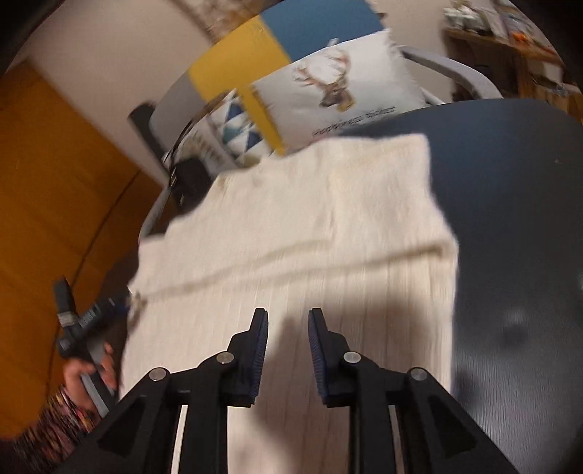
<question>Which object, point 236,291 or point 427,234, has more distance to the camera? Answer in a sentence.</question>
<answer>I'd go with point 236,291.</answer>
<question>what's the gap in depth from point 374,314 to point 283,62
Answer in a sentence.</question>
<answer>Point 283,62 is farther by 42.4 cm.</answer>
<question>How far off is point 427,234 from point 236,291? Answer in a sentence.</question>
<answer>The distance is about 18.6 cm.</answer>
